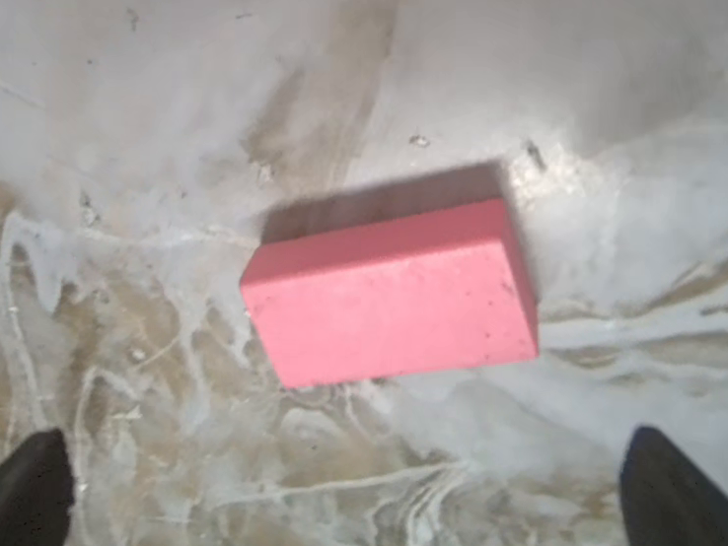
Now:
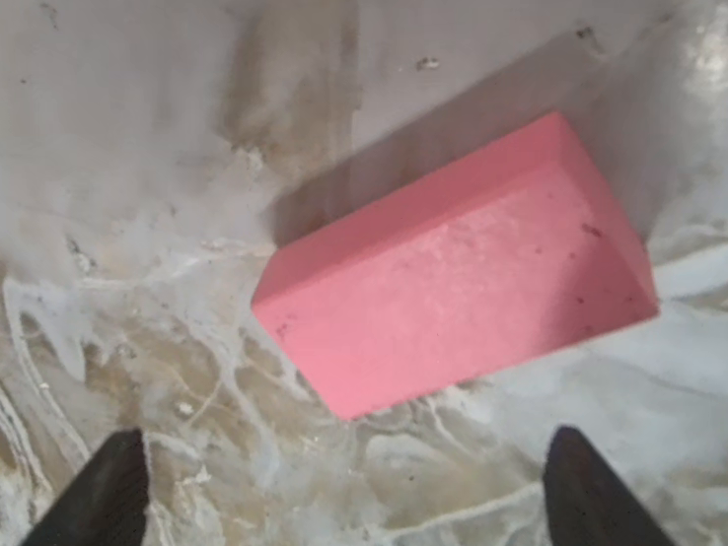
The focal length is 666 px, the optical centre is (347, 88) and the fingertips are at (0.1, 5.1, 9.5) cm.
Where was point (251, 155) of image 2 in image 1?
[263, 169]
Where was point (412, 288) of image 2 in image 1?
[370, 299]
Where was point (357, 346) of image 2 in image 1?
[313, 333]
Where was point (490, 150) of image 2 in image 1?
[448, 213]
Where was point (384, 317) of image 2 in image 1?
[342, 316]
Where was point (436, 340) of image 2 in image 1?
[376, 342]
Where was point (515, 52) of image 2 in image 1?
[483, 151]
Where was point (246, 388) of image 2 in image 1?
[197, 348]
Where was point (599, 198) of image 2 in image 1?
[517, 267]
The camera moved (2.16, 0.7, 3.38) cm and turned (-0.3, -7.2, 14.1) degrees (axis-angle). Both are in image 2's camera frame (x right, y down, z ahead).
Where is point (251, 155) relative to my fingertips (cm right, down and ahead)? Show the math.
Match in image 1: (263, 169)
Lens distortion: small
Without the rotation = (263, 169) rotated by (0.3, 7.2, -14.1) degrees = (368, 173)
Parallax in x = 368 − 251 = 117 px
Pixels from centre = 368 − 347 = 21 px
Depth = (focal length × move right − pixels from centre × move ahead) ÷ parallax = (666 × 2.16 − 21 × 3.38) ÷ 117 = (1438.56 − 70.98) ÷ 117 = 1367.58 ÷ 117 = 11.7 cm
Right of the camera = (x − centre x) × depth ÷ focal length = (251 − 347) × 11.7 ÷ 666 = -1.7 cm
Down from the camera = (y − centre y) × depth ÷ focal length = (155 − 88) × 11.7 ÷ 666 = 1.2 cm
From the fingertips = (right, down, depth) − fingertips = (-1.7, 1.2, 11.7) − (0.1, 5.1, 9.5) = (-1.8, -3.9, 2.2) cm
Between the fingers? no
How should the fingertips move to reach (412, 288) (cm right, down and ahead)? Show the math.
Match in image 1: (370, 299)
Lens distortion: small
Without the rotation = (370, 299) rotated by (0.3, 7.2, -14.1) degrees = (505, 276)
Parallax in x = 505 − 412 = 93 px
Pixels from centre = 505 − 347 = 158 px
Depth = (focal length × move right − pixels from centre × move ahead) ÷ parallax = (666 × 2.16 − 158 × 3.38) ÷ 93 = (1438.56 − 534.04) ÷ 93 = 904.52 ÷ 93 = 9.7 cm
Right of the camera ≈ 1.0 cm
Down from the camera ≈ 2.7 cm
From the fingertips = (right, down, depth) − fingertips = (1.0, 2.7, 9.7) − (0.1, 5.1, 9.5) = (0.9, -2.4, 0.2) cm
Between the fingers? no
